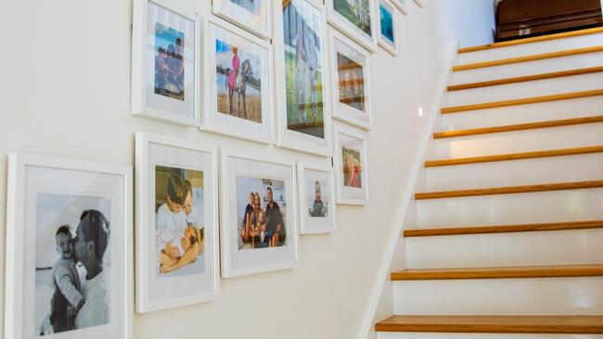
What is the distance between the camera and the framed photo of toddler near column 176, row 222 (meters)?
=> 2.37 meters
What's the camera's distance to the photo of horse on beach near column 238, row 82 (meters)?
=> 2.69 meters
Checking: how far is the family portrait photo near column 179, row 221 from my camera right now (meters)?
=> 2.38 meters
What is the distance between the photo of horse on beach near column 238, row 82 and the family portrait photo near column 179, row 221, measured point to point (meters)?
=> 0.51 meters
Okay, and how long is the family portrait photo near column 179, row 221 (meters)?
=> 0.28 meters
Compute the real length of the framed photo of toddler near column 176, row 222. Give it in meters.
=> 0.42 meters
